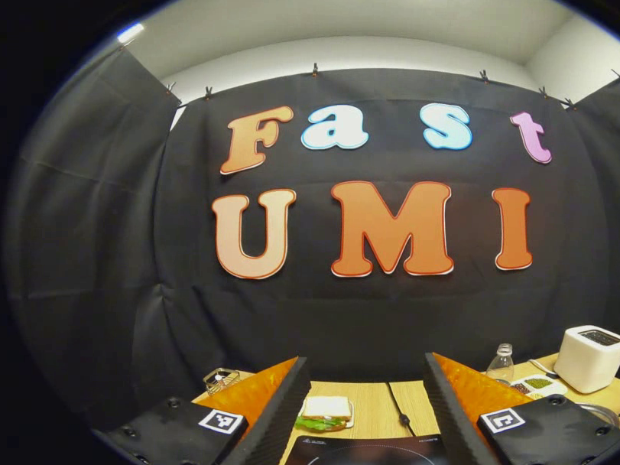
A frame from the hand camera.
From the lens, point (516, 276) is about 0.503 metres away.
From the lens, point (338, 169) is about 0.706 metres away.
Between point (371, 247) and point (223, 92), the lens is nearest to point (371, 247).
The direct distance between point (400, 174) and point (516, 276) works out to 0.489 metres.
From where the picture was taken, point (400, 174) is about 0.651 metres away.
Point (387, 115) appears at a camera distance of 0.712 metres.
